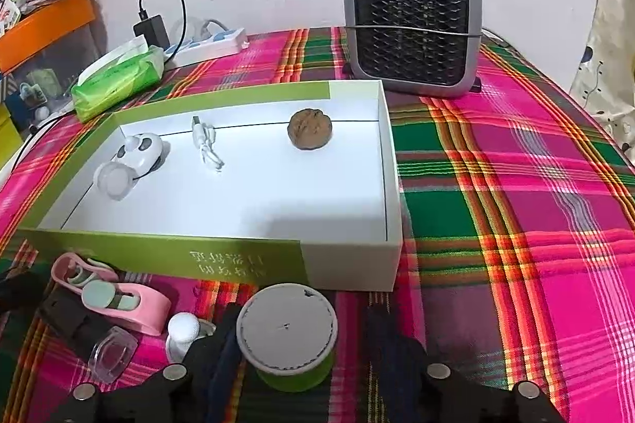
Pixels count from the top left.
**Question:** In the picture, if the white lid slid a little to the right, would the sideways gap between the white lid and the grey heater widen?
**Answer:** no

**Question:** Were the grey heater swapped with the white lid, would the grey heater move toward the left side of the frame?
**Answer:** yes

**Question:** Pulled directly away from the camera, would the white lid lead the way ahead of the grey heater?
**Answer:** no

